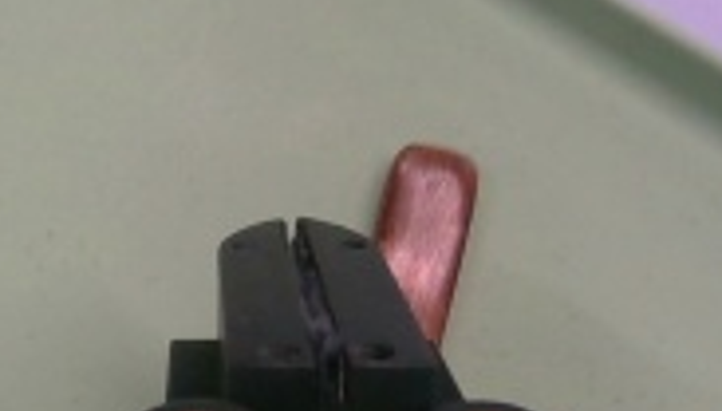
> Say whether the surface at column 242, row 128 is located less than 20 centimeters from the camera that shot this. Answer in JSON.
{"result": true}
> What distance separates the surface at column 491, row 278 from the camera? (Unit: centimeters) Roughly is fine. Answer in JSON.
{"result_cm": 16}
> Give me the depth of the surface at column 195, row 29. (Unit: centimeters) Roughly is fine. Answer in JSON.
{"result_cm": 18}
